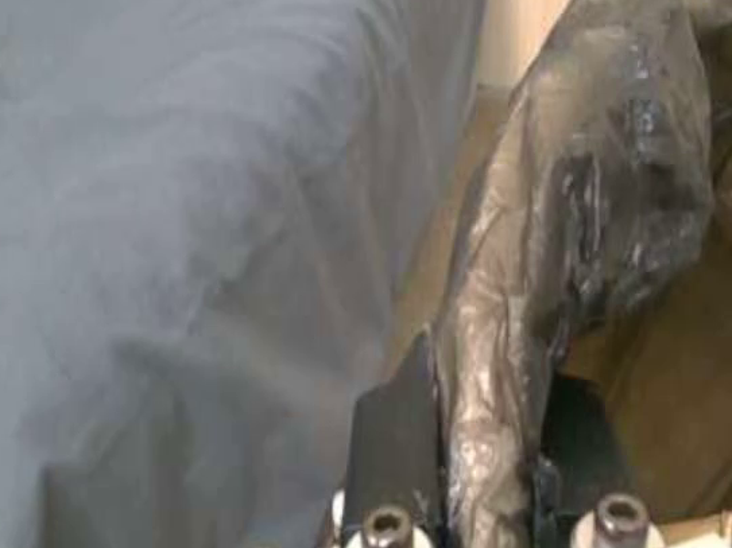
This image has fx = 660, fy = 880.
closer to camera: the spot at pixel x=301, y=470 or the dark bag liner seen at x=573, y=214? Should be the dark bag liner seen at x=573, y=214.
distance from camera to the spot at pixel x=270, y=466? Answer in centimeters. Somewhere near 35.0 cm.
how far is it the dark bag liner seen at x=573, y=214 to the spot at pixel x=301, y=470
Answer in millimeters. Around 279 mm.
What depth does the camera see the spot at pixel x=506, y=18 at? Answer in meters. Depth: 0.931 m.
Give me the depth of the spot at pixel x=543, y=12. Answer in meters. Somewhere near 0.908 m.
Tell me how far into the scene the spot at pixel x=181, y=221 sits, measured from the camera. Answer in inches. 13.0 in, roughly.
